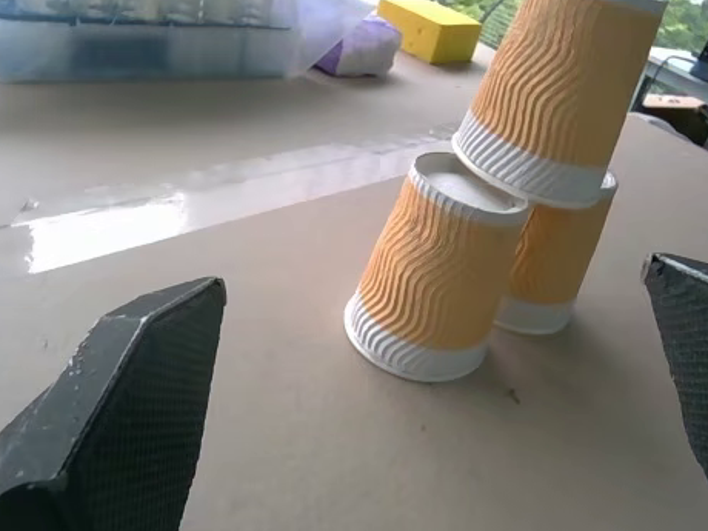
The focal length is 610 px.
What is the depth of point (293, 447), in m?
0.212
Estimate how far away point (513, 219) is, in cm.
24.3
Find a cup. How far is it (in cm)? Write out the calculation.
Position in the image: (422, 307)
Opposite edges: (395, 374), (484, 183)
Size in the image = sqrt((484 - 395)^2 + (374 - 183)^2) = 211 px
Actual size ≈ 8.9 cm
Distance = focal length * actual size / size in the image = 610 * 8.9 / 211 = 25.7 cm
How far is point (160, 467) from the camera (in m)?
0.073
